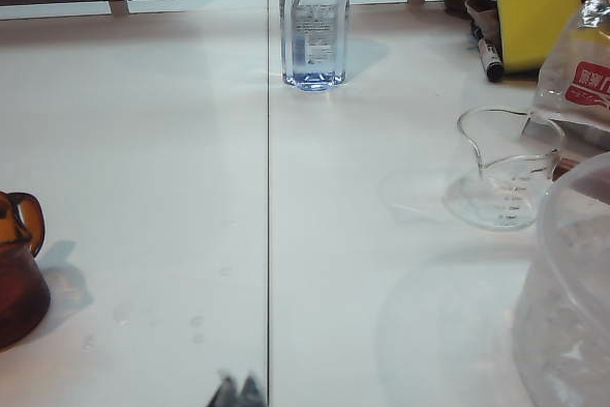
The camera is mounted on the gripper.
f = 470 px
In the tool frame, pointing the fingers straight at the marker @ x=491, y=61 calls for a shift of 19.7 centimetres right and 3.9 centimetres down.
